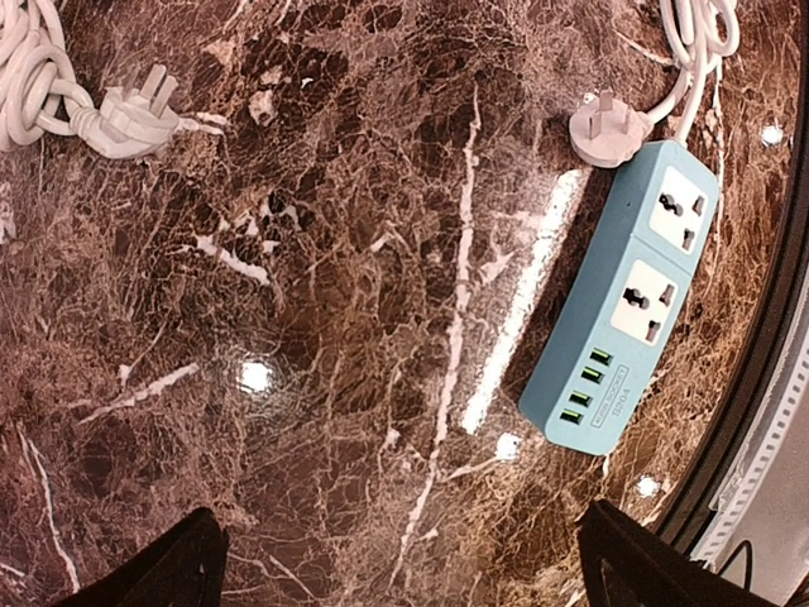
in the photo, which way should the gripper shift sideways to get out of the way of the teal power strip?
left

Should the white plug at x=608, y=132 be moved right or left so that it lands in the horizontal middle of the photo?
left

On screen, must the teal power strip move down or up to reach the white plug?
up

